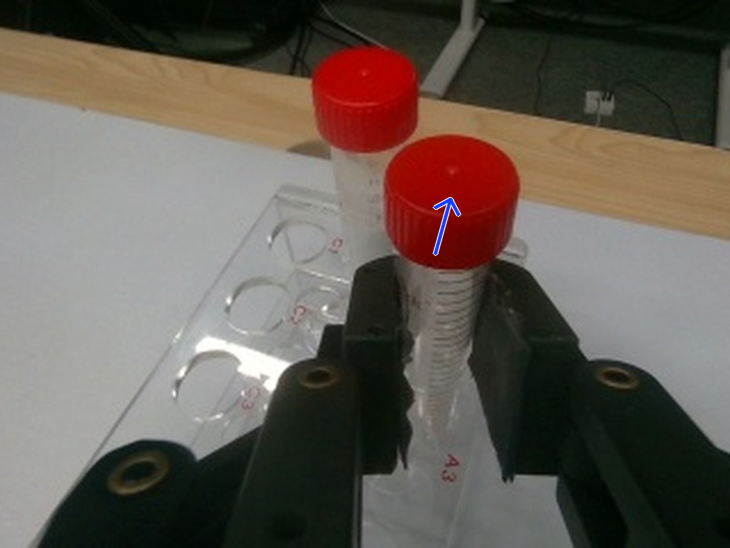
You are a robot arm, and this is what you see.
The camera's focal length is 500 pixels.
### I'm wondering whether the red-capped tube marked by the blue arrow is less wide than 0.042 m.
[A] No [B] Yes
B

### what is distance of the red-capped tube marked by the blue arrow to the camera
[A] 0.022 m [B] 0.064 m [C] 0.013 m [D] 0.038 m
B

